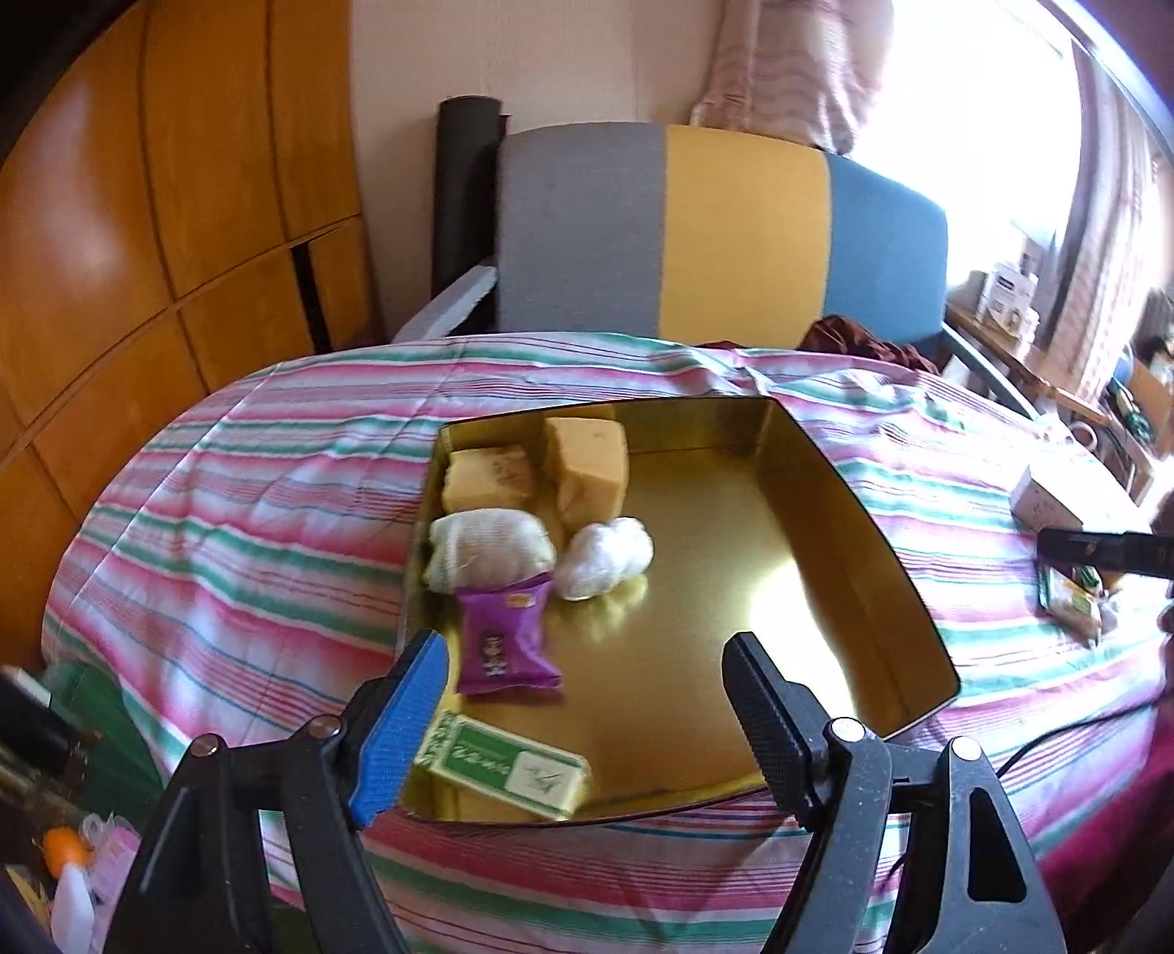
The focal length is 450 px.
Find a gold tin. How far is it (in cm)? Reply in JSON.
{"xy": [844, 514], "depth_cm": 27.2}
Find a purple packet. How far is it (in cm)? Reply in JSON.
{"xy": [503, 646], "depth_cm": 21.7}
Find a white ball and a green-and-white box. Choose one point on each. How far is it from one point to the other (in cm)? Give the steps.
White ball: at (606, 562), depth ≈ 25.5 cm
Green-and-white box: at (507, 764), depth ≈ 17.1 cm
Difference in the image plane ≈ 9.2 cm
Depth difference = 25.5 - 17.1 = 8.4 cm
Distance = √(difference in the image plane² + depth difference²) = √(9.2² + 8.4²) = 12.5 cm
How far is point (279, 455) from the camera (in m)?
0.401
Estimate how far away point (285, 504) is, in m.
0.342
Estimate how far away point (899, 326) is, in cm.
83.3
